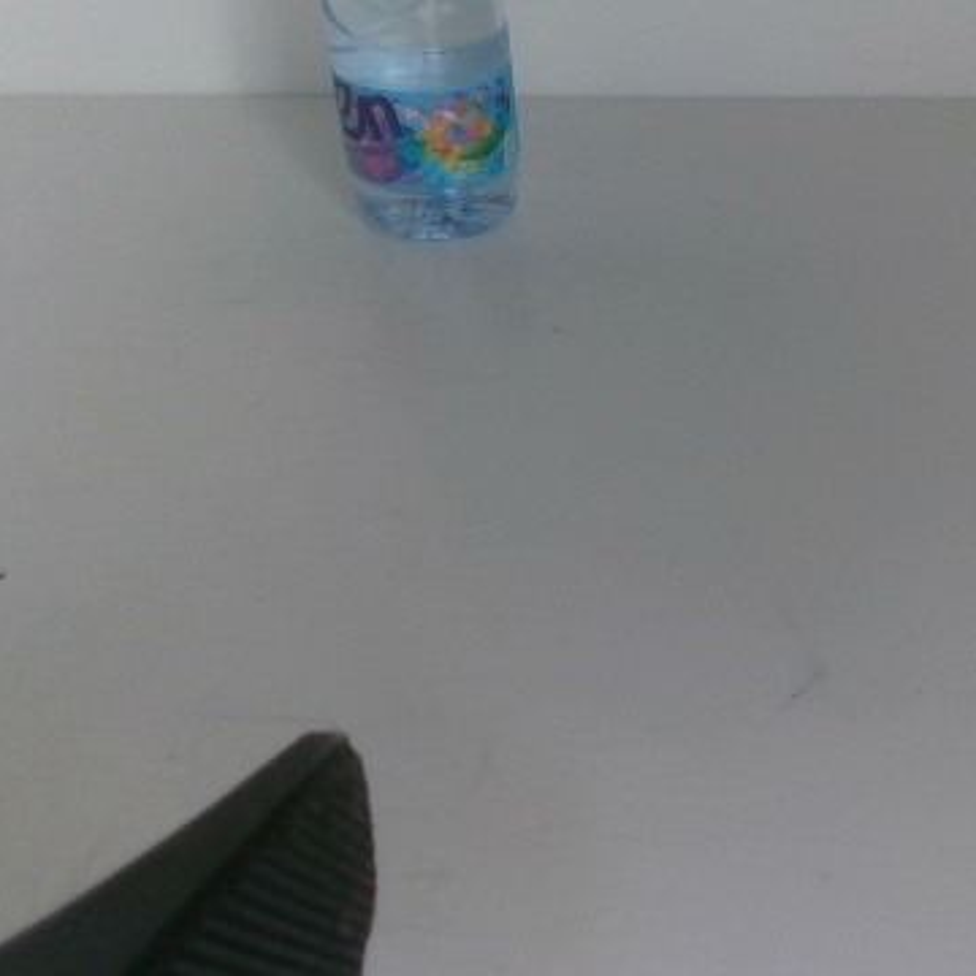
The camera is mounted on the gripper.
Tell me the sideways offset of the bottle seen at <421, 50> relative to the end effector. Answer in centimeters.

10.0 cm left

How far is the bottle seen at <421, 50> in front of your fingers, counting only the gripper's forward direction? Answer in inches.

Approx. 14.2 in

